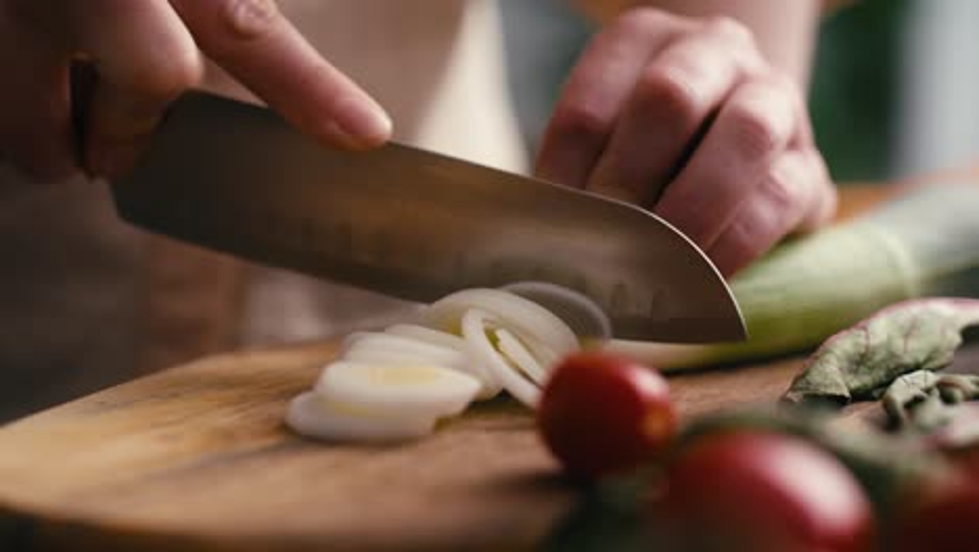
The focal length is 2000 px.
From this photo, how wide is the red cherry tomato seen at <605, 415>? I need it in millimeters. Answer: For the red cherry tomato seen at <605, 415>, the width is 30 mm.
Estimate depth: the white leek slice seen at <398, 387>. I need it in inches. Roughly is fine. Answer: The depth of the white leek slice seen at <398, 387> is 19 in.
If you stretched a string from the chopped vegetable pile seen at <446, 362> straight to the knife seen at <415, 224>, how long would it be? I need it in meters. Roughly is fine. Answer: Taking depth into account, the chopped vegetable pile seen at <446, 362> and the knife seen at <415, 224> are 0.08 m apart.
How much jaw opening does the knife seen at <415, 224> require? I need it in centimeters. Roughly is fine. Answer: A grasp on the knife seen at <415, 224> requires a jaw opening of about 4 cm.
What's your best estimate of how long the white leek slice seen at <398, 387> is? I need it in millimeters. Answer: Measured end to end, the white leek slice seen at <398, 387> is approximately 38 mm.
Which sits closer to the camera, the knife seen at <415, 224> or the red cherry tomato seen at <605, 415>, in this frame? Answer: Comparing how far the knife seen at <415, 224> and the red cherry tomato seen at <605, 415> are from the camera, the nearer is the red cherry tomato.
